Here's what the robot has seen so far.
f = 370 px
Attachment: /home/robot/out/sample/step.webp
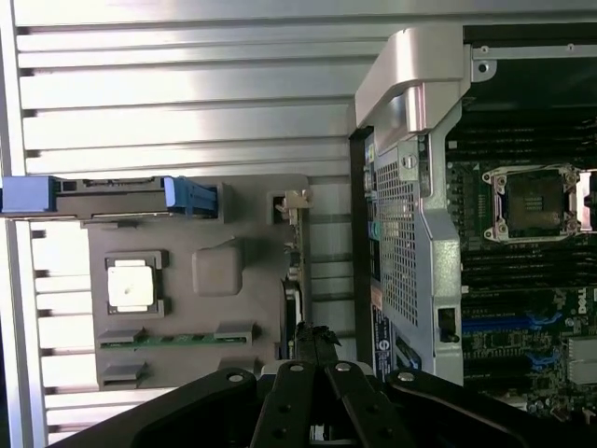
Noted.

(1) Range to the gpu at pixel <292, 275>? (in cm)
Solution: ~30.3 cm
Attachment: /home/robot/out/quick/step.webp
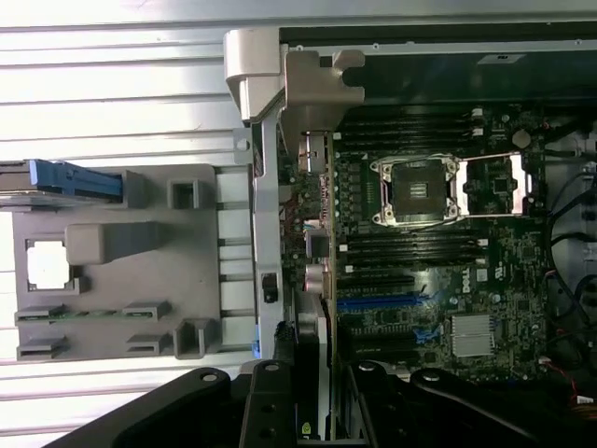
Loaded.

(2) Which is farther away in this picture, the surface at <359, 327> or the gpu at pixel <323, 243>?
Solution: the surface at <359, 327>
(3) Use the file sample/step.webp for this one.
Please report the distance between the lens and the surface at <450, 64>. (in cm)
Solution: ~20.2 cm
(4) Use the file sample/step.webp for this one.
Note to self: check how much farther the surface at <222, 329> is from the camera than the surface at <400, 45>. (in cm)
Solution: ~15.1 cm
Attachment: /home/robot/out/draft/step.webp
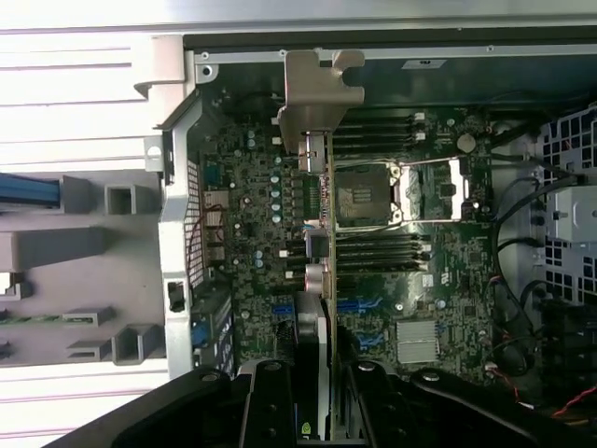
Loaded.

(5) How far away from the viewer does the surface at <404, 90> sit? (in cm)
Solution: ~33.6 cm
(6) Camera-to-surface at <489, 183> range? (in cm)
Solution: ~39.4 cm
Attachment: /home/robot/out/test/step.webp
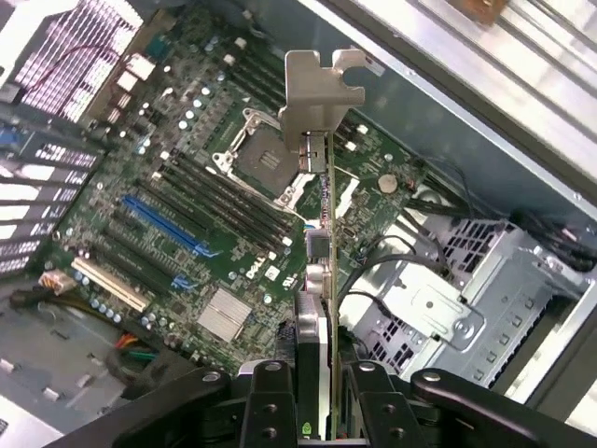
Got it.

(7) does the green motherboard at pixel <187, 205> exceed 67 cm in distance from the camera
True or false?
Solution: false
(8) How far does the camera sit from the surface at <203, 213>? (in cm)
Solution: ~37.9 cm
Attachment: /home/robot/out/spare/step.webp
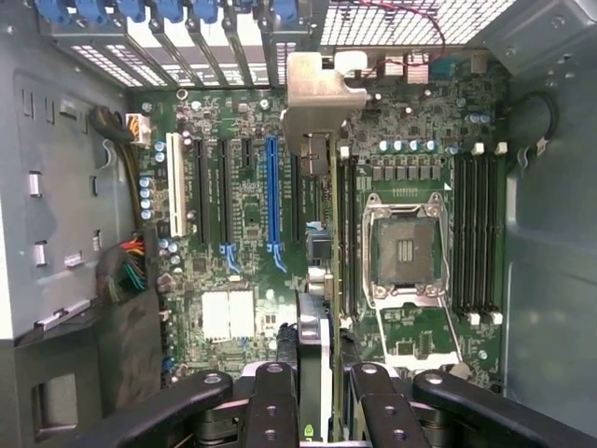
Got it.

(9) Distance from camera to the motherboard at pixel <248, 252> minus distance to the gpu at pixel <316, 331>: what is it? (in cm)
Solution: ~18.8 cm
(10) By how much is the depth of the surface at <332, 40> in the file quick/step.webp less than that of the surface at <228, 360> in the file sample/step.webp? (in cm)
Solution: 13.0 cm
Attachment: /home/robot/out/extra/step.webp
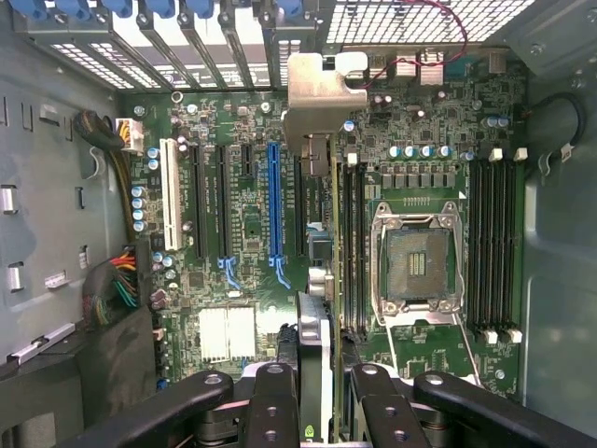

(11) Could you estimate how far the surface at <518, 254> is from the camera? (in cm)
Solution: ~30.6 cm
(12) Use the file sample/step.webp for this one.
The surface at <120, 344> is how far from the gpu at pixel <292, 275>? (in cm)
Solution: ~18.0 cm
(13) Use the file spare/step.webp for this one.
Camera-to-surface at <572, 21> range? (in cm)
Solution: ~19.7 cm
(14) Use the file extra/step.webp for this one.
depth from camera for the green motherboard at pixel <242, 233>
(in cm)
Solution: ~29.9 cm
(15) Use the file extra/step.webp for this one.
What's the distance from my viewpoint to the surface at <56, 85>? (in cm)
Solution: ~21.4 cm
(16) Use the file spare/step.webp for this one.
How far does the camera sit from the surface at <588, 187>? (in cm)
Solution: ~23.6 cm
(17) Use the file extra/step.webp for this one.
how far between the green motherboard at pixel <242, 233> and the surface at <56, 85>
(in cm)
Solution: ~15.7 cm
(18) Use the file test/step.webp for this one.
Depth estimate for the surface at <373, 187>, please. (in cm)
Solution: ~38.4 cm
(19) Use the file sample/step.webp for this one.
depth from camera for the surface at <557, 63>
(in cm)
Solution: ~21.7 cm
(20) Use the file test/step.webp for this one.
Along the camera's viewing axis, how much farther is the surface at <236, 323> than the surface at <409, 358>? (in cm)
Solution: ~5.7 cm
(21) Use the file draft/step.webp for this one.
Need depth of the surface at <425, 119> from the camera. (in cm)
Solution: ~38.7 cm
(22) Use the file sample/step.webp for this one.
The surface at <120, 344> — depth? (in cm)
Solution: ~34.1 cm
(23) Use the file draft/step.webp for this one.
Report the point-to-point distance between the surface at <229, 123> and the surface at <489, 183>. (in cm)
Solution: ~28.5 cm
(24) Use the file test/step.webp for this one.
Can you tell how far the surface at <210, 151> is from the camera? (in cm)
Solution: ~37.8 cm
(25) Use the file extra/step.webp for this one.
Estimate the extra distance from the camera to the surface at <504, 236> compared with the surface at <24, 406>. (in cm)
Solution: ~13.6 cm
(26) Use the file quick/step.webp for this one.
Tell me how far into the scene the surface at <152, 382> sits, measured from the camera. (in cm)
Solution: ~41.0 cm
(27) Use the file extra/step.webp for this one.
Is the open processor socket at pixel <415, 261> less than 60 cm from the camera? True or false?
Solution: true
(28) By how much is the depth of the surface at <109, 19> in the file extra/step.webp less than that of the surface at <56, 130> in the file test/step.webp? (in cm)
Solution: 12.8 cm
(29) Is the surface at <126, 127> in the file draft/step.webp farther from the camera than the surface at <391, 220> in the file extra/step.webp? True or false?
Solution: true
